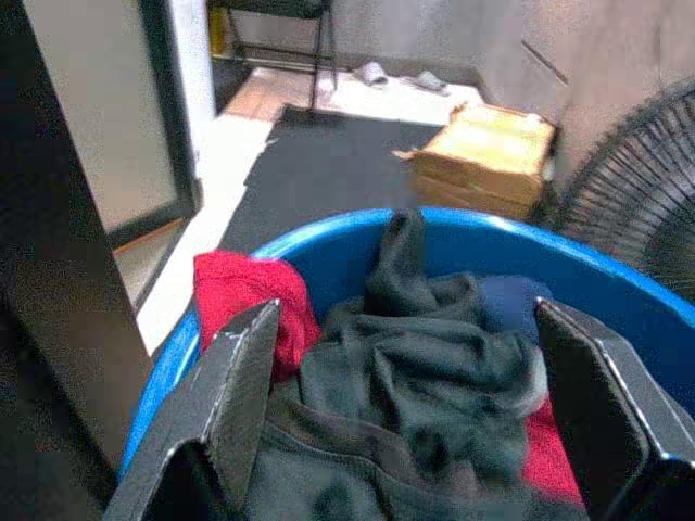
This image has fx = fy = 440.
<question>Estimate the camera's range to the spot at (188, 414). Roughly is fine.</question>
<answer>7cm</answer>
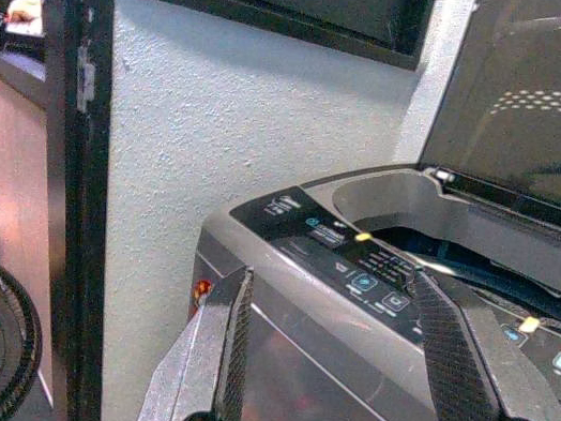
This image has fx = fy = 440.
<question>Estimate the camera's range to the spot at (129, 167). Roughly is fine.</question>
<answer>56cm</answer>
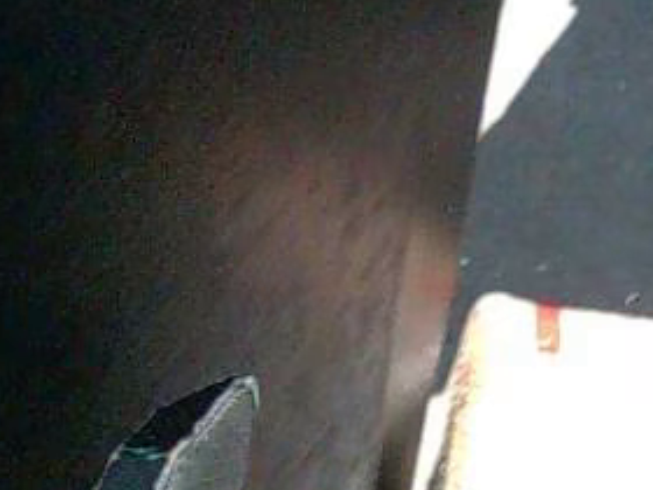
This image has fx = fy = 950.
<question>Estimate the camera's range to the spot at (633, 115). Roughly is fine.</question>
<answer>103cm</answer>
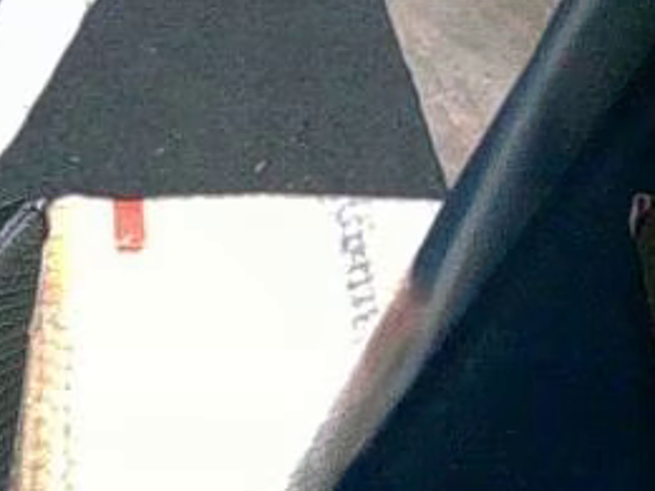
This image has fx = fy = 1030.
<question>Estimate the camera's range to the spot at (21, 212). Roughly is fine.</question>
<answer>10cm</answer>
